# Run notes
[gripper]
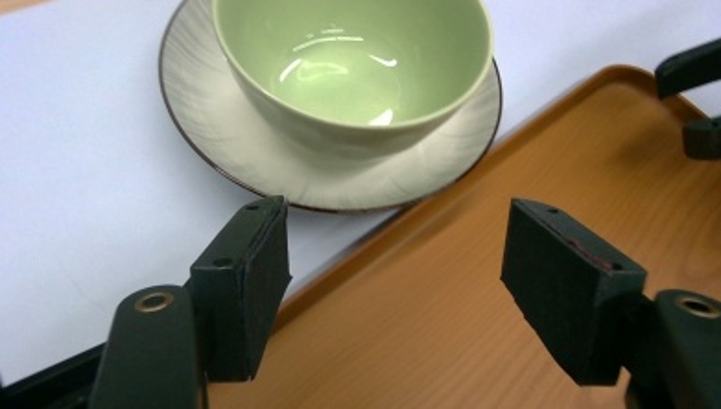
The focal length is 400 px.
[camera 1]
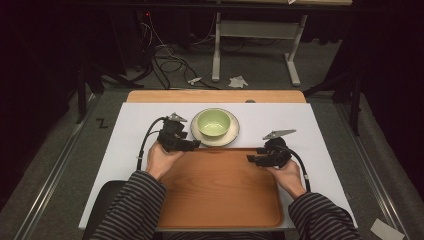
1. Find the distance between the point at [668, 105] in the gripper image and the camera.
About 0.274 m.
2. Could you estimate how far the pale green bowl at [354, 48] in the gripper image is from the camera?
About 0.240 m.
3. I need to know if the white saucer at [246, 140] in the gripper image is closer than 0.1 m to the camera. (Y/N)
N.
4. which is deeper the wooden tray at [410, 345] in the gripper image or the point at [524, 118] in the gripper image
The point at [524, 118] in the gripper image.
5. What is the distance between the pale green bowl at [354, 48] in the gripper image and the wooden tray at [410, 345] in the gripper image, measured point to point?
About 0.171 m.
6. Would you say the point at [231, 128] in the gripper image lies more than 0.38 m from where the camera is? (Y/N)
N.
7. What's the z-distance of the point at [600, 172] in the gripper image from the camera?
About 0.246 m.
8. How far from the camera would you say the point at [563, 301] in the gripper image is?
About 0.078 m.
